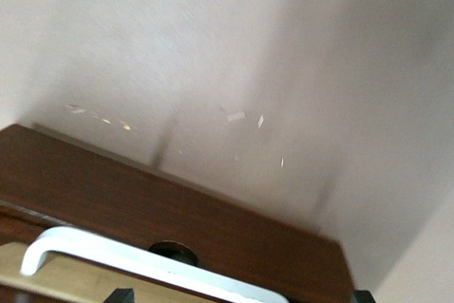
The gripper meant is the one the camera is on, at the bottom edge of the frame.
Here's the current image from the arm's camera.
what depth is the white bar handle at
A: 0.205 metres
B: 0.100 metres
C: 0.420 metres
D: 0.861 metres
A
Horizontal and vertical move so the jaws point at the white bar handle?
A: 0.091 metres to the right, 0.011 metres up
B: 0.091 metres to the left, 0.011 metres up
B
